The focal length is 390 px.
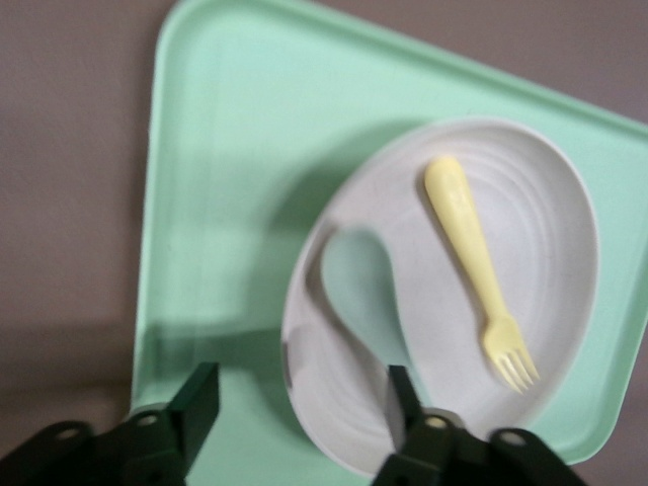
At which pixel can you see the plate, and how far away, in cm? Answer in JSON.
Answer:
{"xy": [527, 222], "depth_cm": 23.4}

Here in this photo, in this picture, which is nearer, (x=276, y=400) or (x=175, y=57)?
(x=175, y=57)

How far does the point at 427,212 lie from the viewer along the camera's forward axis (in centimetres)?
20.1

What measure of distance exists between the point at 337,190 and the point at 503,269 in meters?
0.121

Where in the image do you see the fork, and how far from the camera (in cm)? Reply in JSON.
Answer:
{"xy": [469, 238], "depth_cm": 20.8}

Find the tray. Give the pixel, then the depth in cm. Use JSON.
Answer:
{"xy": [233, 152], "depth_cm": 16.2}

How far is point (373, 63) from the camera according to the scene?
17.9 centimetres

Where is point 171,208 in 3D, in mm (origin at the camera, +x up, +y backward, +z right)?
(16, -158, -63)

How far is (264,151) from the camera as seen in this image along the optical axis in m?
0.167

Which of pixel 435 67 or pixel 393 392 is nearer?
pixel 393 392

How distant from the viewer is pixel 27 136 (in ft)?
0.452

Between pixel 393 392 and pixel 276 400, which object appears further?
pixel 276 400

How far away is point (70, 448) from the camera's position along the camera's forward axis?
9.8cm

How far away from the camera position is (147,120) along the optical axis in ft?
0.499

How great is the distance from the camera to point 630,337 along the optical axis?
0.331 meters

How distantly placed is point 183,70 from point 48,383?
13.5 centimetres

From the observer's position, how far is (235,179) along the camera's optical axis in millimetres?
165

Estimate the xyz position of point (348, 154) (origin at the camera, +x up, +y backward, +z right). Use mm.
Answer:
(43, -183, 10)

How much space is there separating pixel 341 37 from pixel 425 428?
156mm

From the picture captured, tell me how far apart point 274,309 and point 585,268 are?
20.1cm
